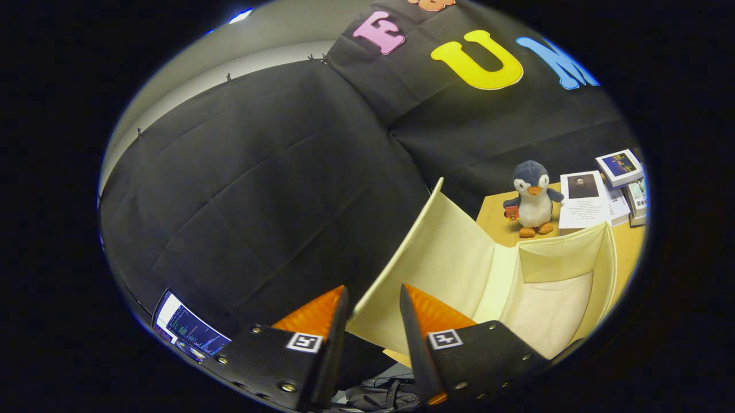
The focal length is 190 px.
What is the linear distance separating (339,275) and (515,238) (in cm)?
62.5

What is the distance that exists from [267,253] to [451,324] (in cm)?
59.9

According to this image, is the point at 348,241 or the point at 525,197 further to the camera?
the point at 348,241

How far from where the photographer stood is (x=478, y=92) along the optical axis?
1.667 feet

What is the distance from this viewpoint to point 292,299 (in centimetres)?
54.7

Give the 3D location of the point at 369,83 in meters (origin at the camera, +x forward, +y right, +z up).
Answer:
(0.787, -0.018, 0.812)

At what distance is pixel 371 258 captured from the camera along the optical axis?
2.484 ft

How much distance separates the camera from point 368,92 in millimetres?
835

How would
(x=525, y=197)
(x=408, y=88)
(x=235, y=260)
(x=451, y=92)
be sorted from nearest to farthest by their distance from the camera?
1. (x=525, y=197)
2. (x=235, y=260)
3. (x=451, y=92)
4. (x=408, y=88)

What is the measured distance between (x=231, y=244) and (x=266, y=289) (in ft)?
0.67

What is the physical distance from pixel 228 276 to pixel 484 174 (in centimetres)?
111.6

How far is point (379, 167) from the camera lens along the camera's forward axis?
2.763ft

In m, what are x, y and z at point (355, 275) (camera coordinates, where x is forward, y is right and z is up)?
(0.706, -0.067, -0.280)

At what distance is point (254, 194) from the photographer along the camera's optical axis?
1.739 ft

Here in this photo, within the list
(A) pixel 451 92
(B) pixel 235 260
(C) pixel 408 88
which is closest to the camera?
(B) pixel 235 260

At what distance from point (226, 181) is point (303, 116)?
436 mm

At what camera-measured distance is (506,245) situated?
46.0cm

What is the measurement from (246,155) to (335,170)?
0.35 meters

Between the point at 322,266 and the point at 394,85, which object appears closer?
the point at 322,266

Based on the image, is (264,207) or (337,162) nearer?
(264,207)

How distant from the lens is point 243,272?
0.47 m

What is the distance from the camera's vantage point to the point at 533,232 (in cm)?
39.1

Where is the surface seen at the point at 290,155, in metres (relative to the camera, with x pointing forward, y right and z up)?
(0.615, -0.303, 0.247)
